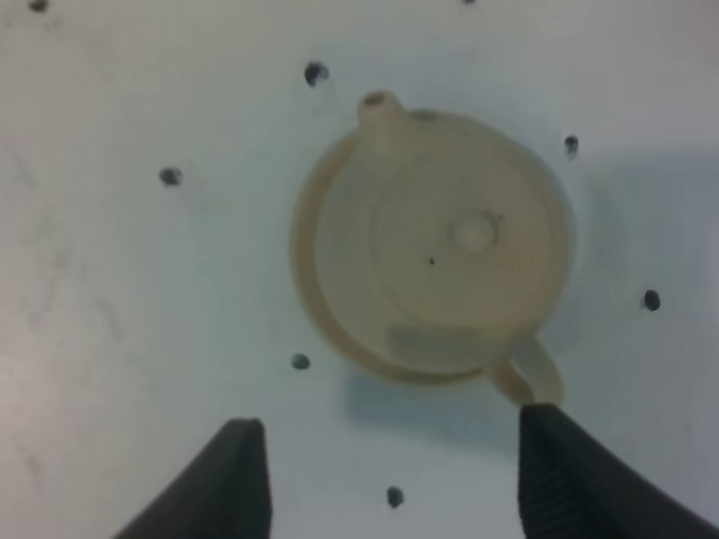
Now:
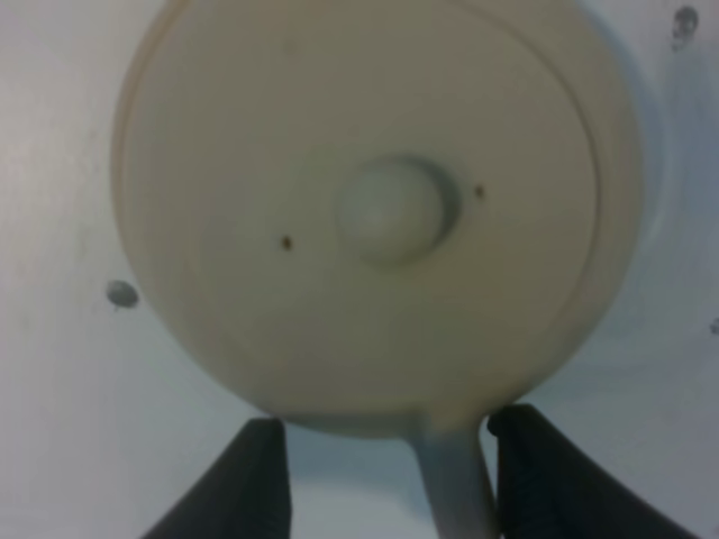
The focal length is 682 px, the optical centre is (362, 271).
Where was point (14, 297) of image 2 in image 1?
[239, 378]
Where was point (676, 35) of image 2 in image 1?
[569, 151]
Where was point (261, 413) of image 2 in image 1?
[396, 416]
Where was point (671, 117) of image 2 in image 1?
[578, 193]
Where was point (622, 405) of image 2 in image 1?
[605, 361]
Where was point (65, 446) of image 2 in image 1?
[283, 467]
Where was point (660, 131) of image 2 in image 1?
[575, 202]
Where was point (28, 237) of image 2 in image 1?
[244, 340]
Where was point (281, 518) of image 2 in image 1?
on the gripper
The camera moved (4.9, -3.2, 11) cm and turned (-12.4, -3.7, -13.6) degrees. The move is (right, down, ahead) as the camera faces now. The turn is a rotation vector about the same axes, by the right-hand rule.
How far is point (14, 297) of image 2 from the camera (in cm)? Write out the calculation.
Same point in image 1: (239, 378)
Lens distortion: small
With the camera's turn undone = (239, 378) rotated by (12.4, 3.7, 13.6) degrees = (280, 204)
Disparity in x = 280 - 14 = 266 px
Pixels from centre = 280 - 362 = -82 px
Depth = (focal length · move right - pixels from centre · move ahead) / disparity = (682 · 4.9 - (-82) · 11) / 266 = (3341.8 - (-902)) / 266 = 4243.8 / 266 = 16.0 cm
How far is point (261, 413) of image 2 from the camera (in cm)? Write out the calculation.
Same point in image 1: (396, 416)
Lens distortion: small
With the camera's turn undone = (396, 416) rotated by (12.4, 3.7, 13.6) degrees = (422, 277)
Disparity in x = 422 - 261 = 161 px
Pixels from centre = 422 - 362 = 60 px
Depth = (focal length · move right - pixels from centre · move ahead) / disparity = (682 · 4.9 - 60 · 11) / 161 = (3341.8 - 660) / 161 = 2681.8 / 161 = 16.7 cm
